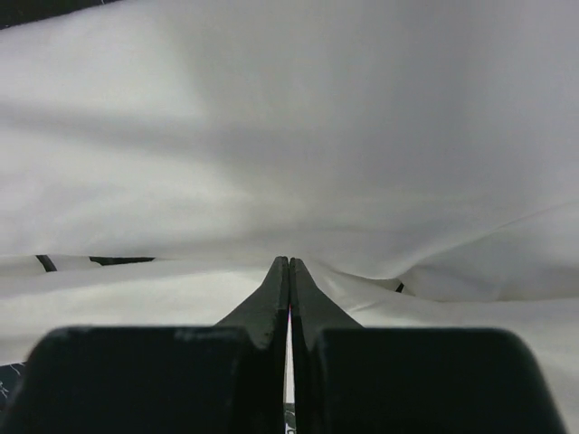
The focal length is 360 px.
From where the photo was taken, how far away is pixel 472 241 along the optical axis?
145 mm

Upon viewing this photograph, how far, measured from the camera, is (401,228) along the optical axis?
5.89 inches

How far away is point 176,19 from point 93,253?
0.455 ft

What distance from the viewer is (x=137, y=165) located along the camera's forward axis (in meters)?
0.164

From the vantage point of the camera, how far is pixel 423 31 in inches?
4.39

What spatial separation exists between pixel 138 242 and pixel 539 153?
0.183m

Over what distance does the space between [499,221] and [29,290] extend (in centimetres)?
28.0

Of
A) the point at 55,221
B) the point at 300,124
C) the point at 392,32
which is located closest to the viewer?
the point at 392,32

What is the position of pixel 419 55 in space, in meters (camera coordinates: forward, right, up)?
(0.115, 0.041, 0.054)

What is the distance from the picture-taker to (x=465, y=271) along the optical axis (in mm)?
151

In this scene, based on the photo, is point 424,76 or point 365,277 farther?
point 365,277

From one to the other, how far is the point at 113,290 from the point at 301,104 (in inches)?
6.36

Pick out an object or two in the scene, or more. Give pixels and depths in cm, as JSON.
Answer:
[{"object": "cloth", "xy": [289, 136], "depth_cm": 13.9}]

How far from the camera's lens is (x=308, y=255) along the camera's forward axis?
0.168 m

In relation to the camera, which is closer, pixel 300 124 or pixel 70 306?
pixel 300 124

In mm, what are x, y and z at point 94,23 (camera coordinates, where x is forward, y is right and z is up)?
(140, -79, 79)

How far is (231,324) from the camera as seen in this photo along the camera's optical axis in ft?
0.268

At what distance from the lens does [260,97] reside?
0.445 feet
